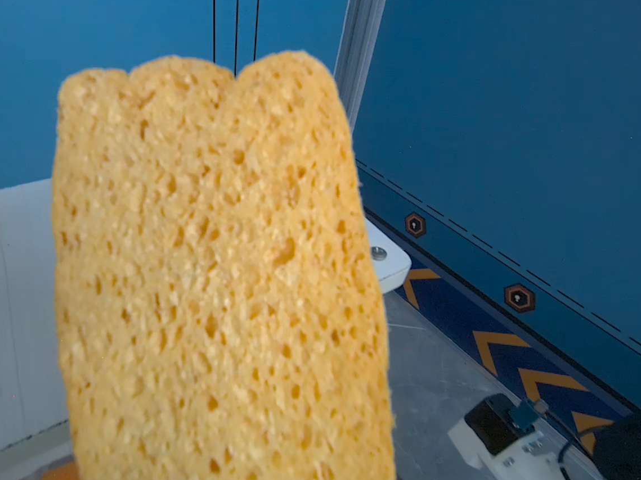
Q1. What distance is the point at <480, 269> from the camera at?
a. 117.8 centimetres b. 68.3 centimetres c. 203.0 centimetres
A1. b.

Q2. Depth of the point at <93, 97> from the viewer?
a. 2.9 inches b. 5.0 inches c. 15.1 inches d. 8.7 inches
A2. a.

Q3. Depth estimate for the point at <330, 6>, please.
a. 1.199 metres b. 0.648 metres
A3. b.

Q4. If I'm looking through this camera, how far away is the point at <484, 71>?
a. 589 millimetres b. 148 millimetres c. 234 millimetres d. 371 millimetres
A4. a.

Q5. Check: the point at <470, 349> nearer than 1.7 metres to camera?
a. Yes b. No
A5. a.

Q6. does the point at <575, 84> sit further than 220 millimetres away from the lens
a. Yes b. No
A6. a.

